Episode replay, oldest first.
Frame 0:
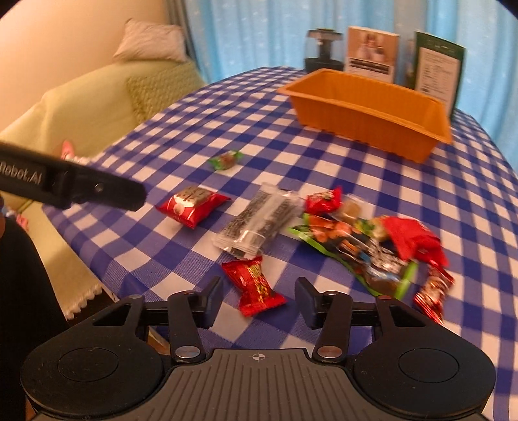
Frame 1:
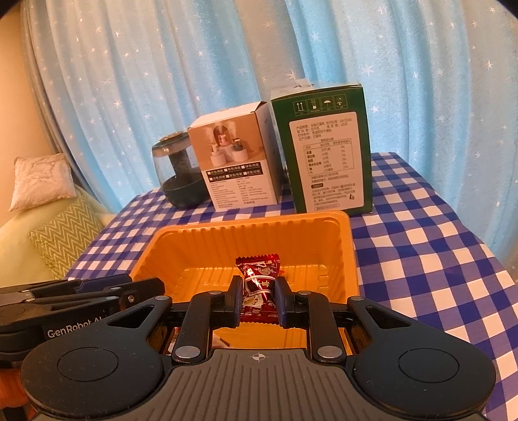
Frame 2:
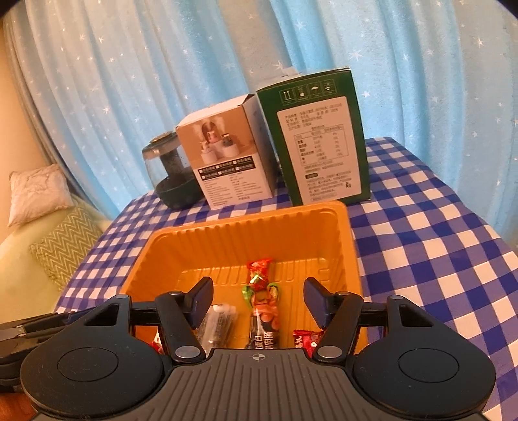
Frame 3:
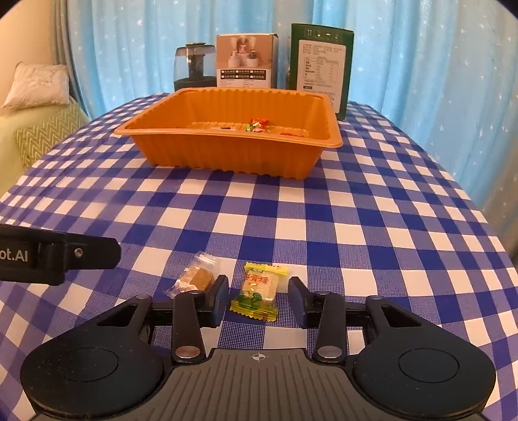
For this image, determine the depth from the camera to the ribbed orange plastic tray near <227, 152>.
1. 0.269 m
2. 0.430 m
1.

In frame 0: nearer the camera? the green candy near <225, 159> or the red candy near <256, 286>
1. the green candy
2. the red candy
2.

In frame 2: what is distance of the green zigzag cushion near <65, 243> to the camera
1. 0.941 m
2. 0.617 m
1.

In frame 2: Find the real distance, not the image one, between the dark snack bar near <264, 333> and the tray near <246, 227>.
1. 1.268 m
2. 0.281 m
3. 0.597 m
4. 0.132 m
4.

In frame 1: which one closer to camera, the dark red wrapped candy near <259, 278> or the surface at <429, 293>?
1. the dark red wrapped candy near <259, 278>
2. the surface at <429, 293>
1.

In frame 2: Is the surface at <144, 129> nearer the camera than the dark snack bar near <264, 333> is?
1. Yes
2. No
2.

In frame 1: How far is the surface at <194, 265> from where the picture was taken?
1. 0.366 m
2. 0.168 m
1.

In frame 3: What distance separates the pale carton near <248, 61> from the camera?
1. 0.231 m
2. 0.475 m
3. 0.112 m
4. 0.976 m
2.

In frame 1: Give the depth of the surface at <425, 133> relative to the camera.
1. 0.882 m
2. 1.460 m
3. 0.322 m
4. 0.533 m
4.

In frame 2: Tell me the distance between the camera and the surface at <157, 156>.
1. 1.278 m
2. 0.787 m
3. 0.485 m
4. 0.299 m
3.

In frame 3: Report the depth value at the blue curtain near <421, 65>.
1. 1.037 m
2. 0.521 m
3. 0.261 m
2.

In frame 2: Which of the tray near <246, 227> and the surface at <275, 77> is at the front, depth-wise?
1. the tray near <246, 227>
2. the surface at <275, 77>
1.

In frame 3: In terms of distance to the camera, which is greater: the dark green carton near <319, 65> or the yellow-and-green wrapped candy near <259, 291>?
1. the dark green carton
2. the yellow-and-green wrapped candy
1.

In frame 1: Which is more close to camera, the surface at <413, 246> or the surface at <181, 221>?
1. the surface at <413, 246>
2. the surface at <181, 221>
1.

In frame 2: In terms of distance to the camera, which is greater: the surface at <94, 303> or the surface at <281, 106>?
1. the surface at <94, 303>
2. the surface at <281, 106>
1.

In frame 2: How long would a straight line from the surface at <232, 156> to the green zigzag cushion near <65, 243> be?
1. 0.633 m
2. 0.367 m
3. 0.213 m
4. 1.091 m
4.

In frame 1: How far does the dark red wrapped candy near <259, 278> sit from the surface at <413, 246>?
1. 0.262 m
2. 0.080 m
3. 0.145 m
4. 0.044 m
1.

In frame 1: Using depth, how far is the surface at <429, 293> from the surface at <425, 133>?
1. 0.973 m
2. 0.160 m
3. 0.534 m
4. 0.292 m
3.

